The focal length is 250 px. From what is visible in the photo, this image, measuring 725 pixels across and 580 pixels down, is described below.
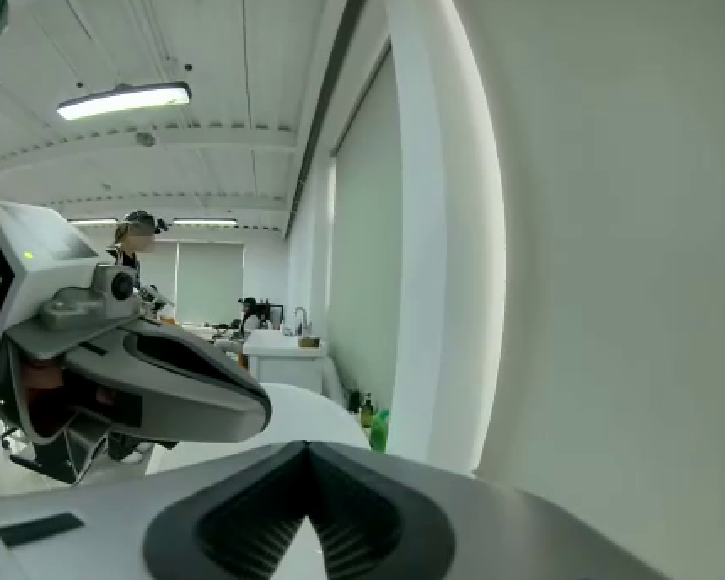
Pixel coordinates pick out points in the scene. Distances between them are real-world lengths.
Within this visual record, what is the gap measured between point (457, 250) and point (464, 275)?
59 mm

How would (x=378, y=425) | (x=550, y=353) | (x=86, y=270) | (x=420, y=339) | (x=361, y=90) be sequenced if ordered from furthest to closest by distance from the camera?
(x=361, y=90)
(x=378, y=425)
(x=420, y=339)
(x=550, y=353)
(x=86, y=270)

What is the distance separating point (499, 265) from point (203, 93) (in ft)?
8.204

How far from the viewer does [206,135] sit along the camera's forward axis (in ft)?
6.700

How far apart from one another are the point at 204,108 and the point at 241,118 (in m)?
0.357

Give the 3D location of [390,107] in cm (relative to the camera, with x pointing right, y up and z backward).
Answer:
(17.0, 93.3, -119.6)

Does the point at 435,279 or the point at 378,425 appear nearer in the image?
the point at 435,279

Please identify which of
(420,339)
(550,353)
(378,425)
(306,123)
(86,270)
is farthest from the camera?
(306,123)

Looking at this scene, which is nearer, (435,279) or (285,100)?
(435,279)

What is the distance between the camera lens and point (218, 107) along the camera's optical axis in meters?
1.819

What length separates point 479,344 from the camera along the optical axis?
0.589 metres

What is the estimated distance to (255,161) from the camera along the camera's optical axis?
2657 mm

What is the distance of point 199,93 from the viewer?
1.616m

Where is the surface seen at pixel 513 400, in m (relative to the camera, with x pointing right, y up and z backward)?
(0.359, -0.245, -0.539)

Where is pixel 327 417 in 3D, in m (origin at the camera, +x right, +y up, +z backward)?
(-0.115, -0.463, -0.857)

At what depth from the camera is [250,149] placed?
90.49 inches

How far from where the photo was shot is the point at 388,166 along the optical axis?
122.7 centimetres

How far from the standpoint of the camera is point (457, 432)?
1.882 feet

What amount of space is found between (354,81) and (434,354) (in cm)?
169.7

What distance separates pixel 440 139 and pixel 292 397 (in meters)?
0.983

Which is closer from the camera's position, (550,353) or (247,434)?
(247,434)

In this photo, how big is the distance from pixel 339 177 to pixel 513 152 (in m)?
1.698

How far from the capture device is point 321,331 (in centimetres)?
221.0
